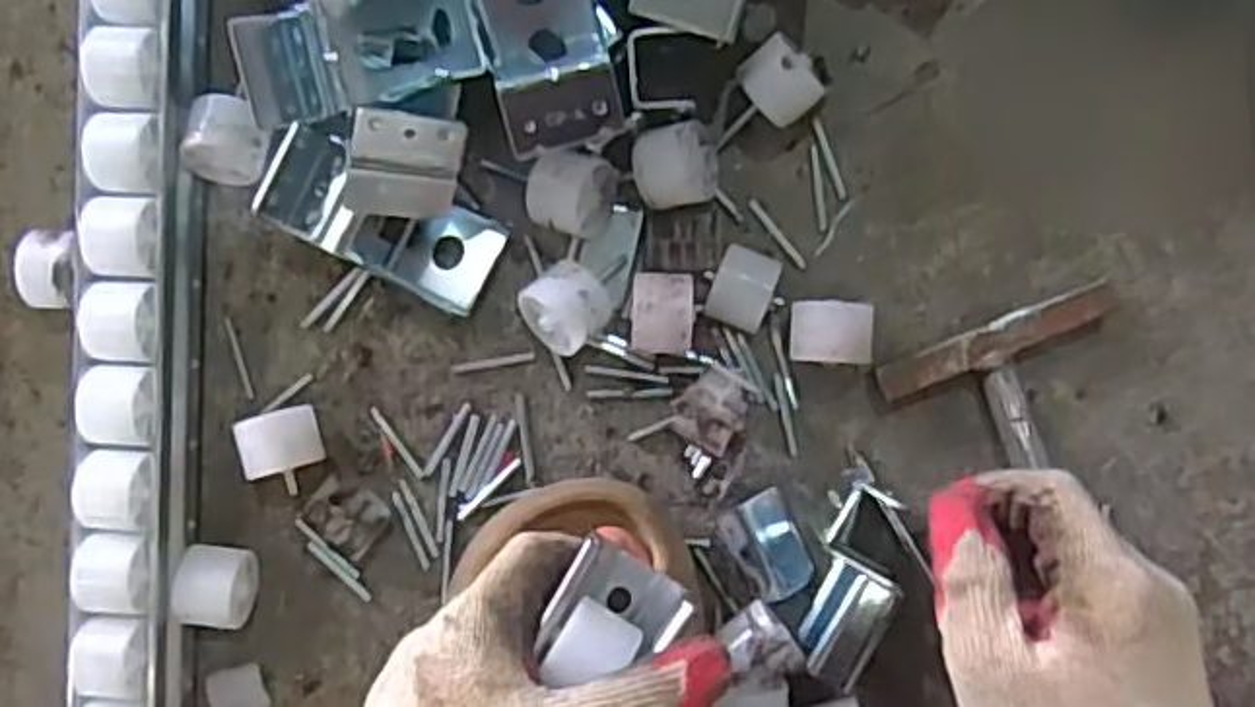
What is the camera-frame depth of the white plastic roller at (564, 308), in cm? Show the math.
Edges: (533, 334), (599, 279)
True size parallel to the image plane ≈ 3.7 cm
Size in the image = √((599 - 533)² + (334 - 279)²) = 86 px
Focal length ≈ 1100 px
Distance from the camera = focal length × true size / size in the image = 1100 × 3.7 / 86 = 47.3 cm
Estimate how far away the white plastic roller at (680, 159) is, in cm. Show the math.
Edges: (675, 123), (675, 208)
True size parallel to the image plane ≈ 3.7 cm
Size in the image = 208 - 123 = 85 px
Distance from the camera = focal length × true size / size in the image = 1100 × 3.7 / 85 = 47.9 cm
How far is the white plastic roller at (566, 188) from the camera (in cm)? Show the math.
Edges: (526, 180), (613, 203)
True size parallel to the image plane ≈ 3.9 cm
Size in the image = √((613 - 526)² + (203 - 180)²) = 90 px
Distance from the camera = focal length × true size / size in the image = 1100 × 3.9 / 90 = 47.7 cm
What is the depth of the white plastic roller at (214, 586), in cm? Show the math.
Edges: (171, 587), (258, 586)
True size parallel to the image plane ≈ 3.8 cm
Size in the image = √((258 - 171)² + (587 - 586)²) = 87 px
Distance from the camera = focal length × true size / size in the image = 1100 × 3.8 / 87 = 48.0 cm
